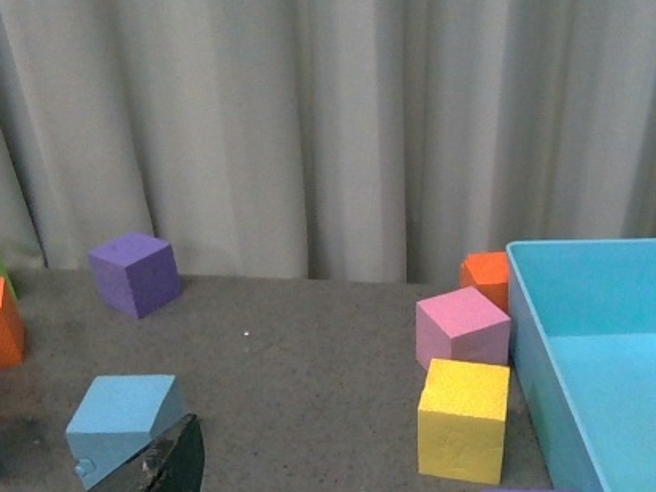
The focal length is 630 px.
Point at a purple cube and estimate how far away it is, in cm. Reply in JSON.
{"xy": [134, 265], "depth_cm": 62.9}
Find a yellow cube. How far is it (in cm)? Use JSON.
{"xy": [463, 408], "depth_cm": 43.3}
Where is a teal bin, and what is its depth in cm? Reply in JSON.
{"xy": [645, 342], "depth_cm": 60.3}
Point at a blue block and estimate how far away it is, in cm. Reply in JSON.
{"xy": [127, 410], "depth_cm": 43.1}
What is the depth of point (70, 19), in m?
0.580
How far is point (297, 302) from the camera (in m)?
0.674
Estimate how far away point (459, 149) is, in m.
0.671
